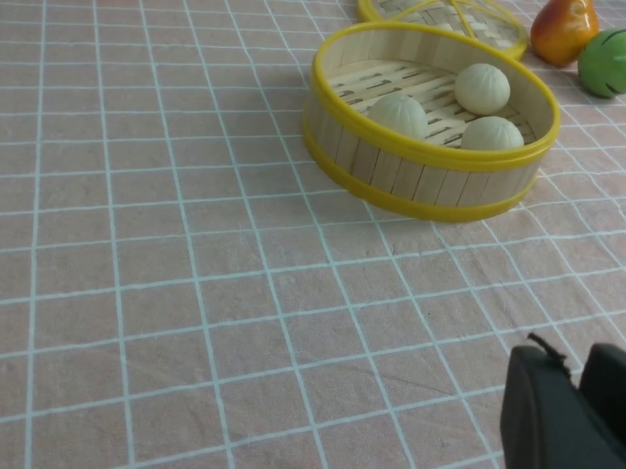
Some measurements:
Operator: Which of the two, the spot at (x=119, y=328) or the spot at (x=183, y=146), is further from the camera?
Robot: spot at (x=183, y=146)
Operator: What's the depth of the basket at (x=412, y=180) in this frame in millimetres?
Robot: 464
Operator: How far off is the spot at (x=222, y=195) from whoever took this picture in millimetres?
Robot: 485
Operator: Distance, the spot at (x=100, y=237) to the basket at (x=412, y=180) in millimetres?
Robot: 237
